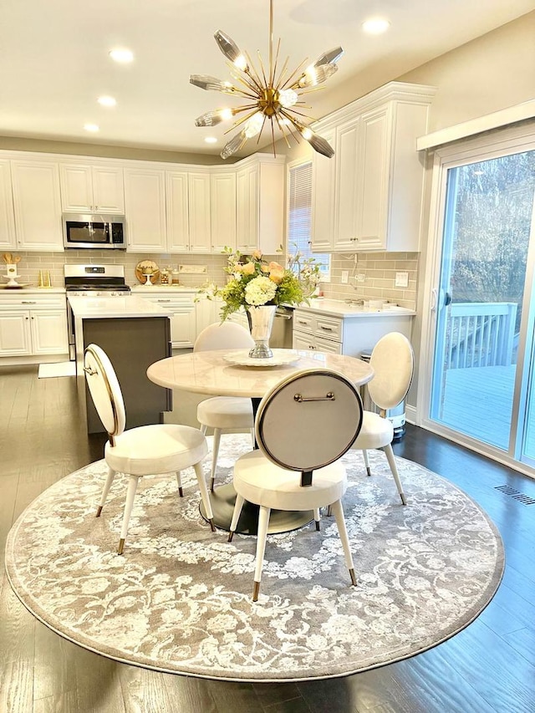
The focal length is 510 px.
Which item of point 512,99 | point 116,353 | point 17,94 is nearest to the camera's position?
point 512,99

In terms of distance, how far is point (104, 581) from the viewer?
2.11 meters

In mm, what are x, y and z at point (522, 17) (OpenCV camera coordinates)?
(1524, -2026, 3039)

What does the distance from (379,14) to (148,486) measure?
317cm

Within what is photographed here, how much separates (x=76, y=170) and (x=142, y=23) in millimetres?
3643

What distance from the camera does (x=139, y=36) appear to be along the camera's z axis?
3451 mm

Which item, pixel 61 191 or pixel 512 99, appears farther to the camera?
pixel 61 191

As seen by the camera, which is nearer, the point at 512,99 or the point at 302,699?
the point at 302,699

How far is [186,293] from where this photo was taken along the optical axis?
708 cm

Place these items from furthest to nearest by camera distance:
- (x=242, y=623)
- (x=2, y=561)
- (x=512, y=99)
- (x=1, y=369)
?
(x=1, y=369) > (x=512, y=99) > (x=2, y=561) > (x=242, y=623)

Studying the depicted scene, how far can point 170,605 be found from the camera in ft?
6.45

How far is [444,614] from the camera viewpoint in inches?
75.7

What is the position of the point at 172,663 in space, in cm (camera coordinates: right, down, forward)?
(-31, 101, 167)

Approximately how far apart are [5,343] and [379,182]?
4.78 meters

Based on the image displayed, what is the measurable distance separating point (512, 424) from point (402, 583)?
1.71m

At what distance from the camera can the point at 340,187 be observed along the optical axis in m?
4.54

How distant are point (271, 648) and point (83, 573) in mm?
904

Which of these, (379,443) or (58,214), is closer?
(379,443)

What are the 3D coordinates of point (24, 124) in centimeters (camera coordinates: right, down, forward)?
(-276, -264, 579)

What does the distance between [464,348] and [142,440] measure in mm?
2553

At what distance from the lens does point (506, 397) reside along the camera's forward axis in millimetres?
3527

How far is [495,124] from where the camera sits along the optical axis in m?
3.22

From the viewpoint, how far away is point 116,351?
157 inches
